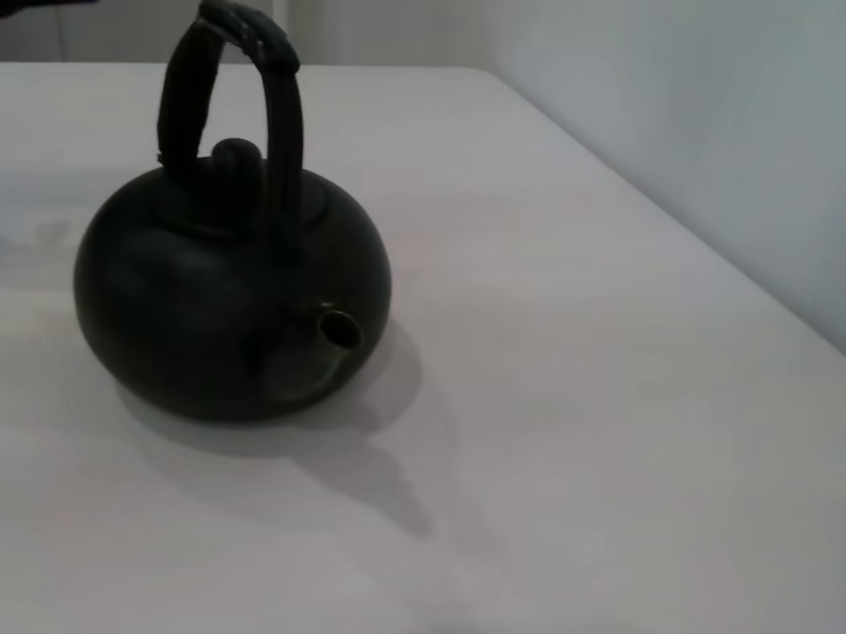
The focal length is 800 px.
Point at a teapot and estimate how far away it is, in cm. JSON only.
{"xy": [226, 311], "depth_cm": 28.7}
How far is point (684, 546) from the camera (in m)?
0.306
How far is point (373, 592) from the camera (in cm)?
27.4
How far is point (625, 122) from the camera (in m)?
0.581
